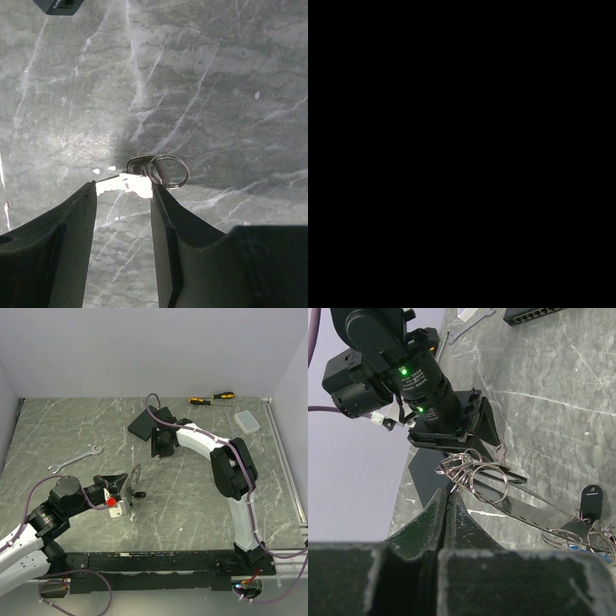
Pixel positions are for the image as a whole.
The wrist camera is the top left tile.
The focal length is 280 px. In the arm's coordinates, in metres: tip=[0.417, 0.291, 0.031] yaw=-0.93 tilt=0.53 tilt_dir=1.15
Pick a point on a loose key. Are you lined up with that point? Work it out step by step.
Loose key: at (130, 185)
Spot straight below the gripper: (133, 173)
Error right in the image ≈ -0.002 m
Error up in the image ≈ -0.009 m
Image right, in the arm's axes = (cos(yaw), sin(yaw)) = (cos(-0.93), sin(-0.93)) = (0.598, -0.802)
Image up, in the arm's axes = (-sin(yaw), cos(yaw)) = (0.802, 0.598)
Move = error right * image right + error up * image up = -0.002 * (0.598, -0.802) + (-0.009) * (0.802, 0.598) = (-0.008, -0.004) m
Goal = tip + move = (0.417, 0.291) + (-0.008, -0.004) = (0.409, 0.287) m
Distance to move = sqrt((-0.008)^2 + (-0.004)^2) = 0.009 m
Lined up (within 0.02 m)? 0.009 < 0.02, so yes
